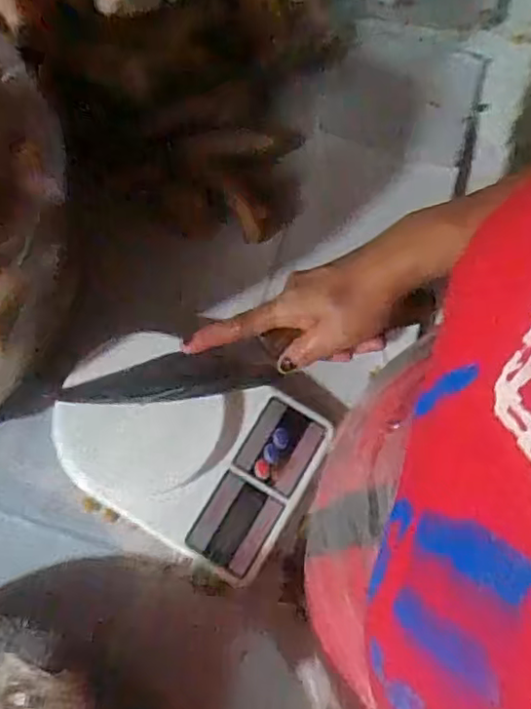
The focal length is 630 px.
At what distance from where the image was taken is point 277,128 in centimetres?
64.8

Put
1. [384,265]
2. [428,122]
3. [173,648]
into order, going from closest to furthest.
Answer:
[384,265], [173,648], [428,122]

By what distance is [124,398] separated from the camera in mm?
458

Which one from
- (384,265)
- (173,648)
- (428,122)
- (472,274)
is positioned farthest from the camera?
(428,122)

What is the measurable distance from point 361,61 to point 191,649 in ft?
1.945

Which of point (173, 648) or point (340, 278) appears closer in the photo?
point (340, 278)

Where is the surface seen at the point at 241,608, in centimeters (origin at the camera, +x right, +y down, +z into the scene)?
(-1.9, 20.0, 49.5)

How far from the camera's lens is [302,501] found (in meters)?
0.517

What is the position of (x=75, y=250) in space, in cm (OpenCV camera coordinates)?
(-17.5, -9.6, 57.2)

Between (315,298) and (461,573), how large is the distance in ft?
0.807

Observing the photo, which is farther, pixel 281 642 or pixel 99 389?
pixel 281 642

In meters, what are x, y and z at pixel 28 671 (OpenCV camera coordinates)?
(-0.144, 0.193, 0.375)

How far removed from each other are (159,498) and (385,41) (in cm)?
53.6

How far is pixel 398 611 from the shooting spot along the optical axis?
0.212m

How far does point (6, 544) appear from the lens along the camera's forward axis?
0.516 meters

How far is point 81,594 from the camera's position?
1.608ft

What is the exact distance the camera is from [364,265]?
412 mm

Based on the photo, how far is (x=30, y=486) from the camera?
52.7 centimetres

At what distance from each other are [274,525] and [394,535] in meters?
0.291

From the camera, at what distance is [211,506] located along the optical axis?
20.10 inches

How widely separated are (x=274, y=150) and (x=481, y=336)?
44.1cm

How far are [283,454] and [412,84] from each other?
0.423 metres
